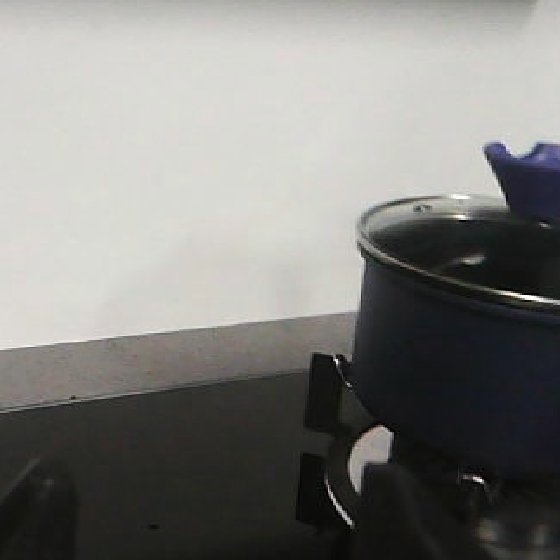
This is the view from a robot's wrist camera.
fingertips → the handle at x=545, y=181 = 12.1 inches
